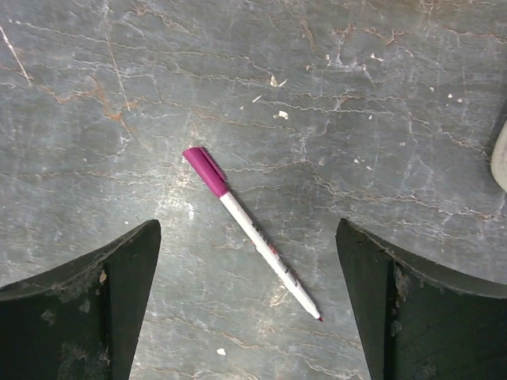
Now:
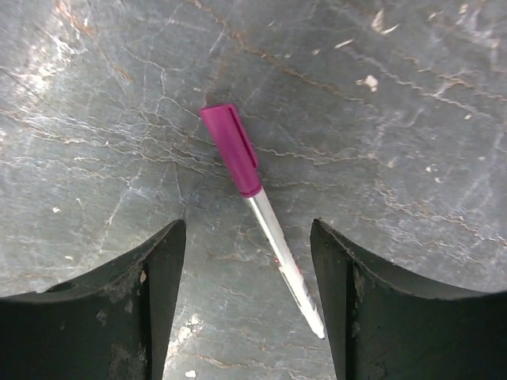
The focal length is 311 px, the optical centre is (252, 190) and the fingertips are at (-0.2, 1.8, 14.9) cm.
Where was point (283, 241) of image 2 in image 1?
[254, 231]
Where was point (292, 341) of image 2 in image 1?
[297, 324]
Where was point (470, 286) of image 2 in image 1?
[469, 266]
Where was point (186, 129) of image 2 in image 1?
[182, 166]
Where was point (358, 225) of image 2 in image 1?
[314, 213]
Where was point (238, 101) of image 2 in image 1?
[206, 145]
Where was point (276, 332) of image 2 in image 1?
[280, 314]
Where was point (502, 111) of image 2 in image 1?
[400, 106]
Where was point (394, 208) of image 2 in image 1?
[340, 196]
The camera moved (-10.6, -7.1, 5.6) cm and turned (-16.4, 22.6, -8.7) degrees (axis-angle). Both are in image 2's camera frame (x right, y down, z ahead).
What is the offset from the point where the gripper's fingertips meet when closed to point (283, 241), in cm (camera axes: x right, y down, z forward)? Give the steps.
Match in image 1: (254, 231)
Lens distortion: small
With the camera's turn undone = (254, 231) rotated by (16.4, -22.6, 8.7) degrees = (124, 130)
Shift in x = 124 - 283 = -159 px
Pixels from centre = 124 - 252 = -128 px
Depth = (focal length * move right - pixels from centre * move ahead) / shift = (311 * (-10.6) - (-128) * 5.6) / (-159) = (-3296.6 - (-716.8)) / (-159) = -2579.8 / (-159) = 16.2 cm
Right of the camera = (x - centre x) * depth / focal length = (283 - 252) * 16.2 / 311 = 1.6 cm
Down from the camera = (y - centre y) * depth / focal length = (241 - 190) * 16.2 / 311 = 2.7 cm
From the fingertips = (right, down, depth) - fingertips = (1.6, 2.7, 16.2) - (-0.2, 1.8, 14.9) = (1.8, 0.9, 1.3) cm
Between the fingers? maybe
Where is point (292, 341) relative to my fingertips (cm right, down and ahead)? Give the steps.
Match in image 1: (297, 324)
Lens distortion: small
With the camera's turn undone = (297, 324) rotated by (16.4, -22.6, 8.7) degrees = (160, 225)
Shift in x = 160 - 292 = -132 px
Pixels from centre = 160 - 252 = -92 px
Depth = (focal length * move right - pixels from centre * move ahead) / shift = (311 * (-10.6) - (-92) * 5.6) / (-132) = (-3296.6 - (-515.2)) / (-132) = -2781.4 / (-132) = 21.1 cm
Right of the camera ~ 2.8 cm
Down from the camera ~ 10.4 cm
From the fingertips = (right, down, depth) - fingertips = (2.8, 10.4, 21.1) - (-0.2, 1.8, 14.9) = (3.0, 8.6, 6.2) cm
Between the fingers? no
